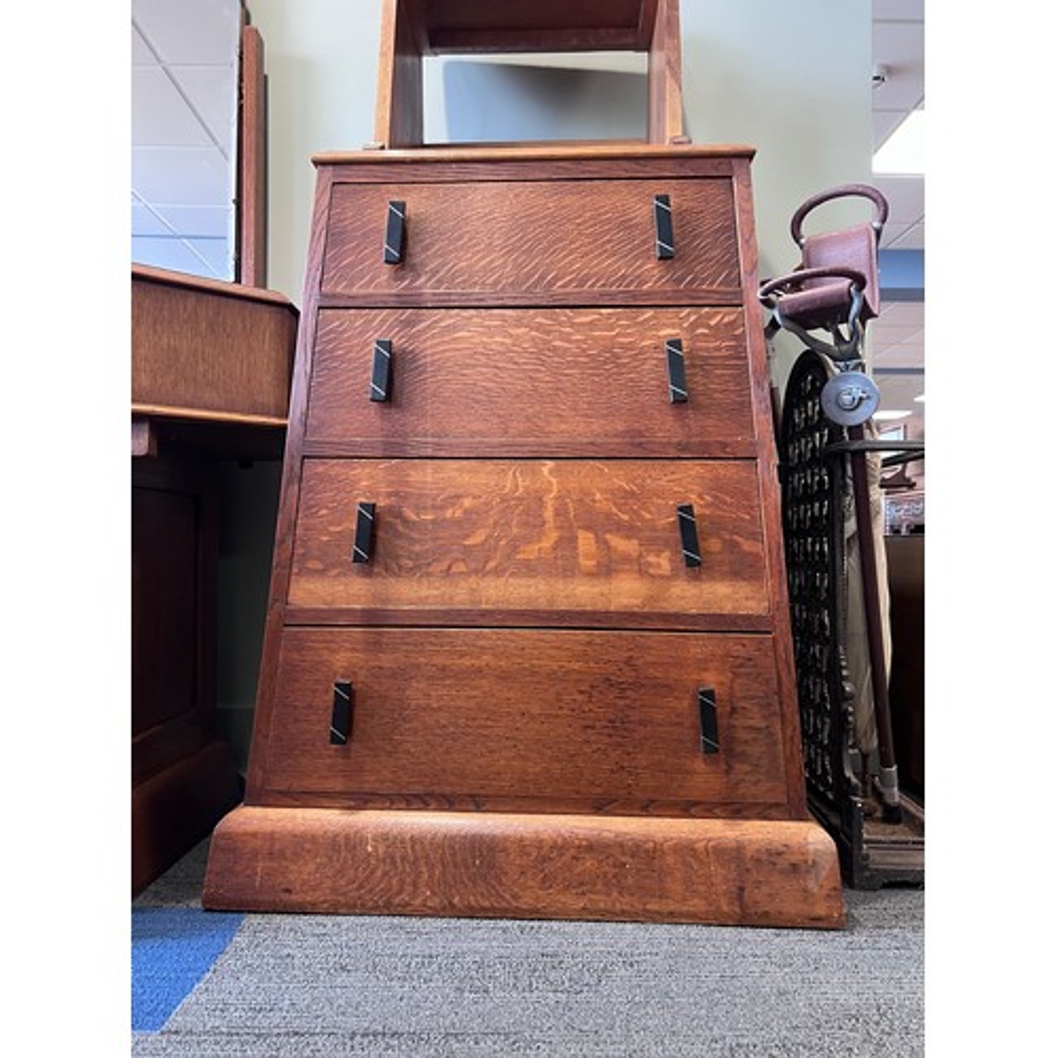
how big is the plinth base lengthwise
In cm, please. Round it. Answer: 73 cm
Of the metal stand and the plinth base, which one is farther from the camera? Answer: the metal stand
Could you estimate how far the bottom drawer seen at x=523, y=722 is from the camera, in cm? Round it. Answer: 101 cm
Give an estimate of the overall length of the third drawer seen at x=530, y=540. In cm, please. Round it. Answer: 56 cm
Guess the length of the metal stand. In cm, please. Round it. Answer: 74 cm
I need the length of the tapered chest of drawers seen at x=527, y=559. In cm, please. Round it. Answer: 92 cm
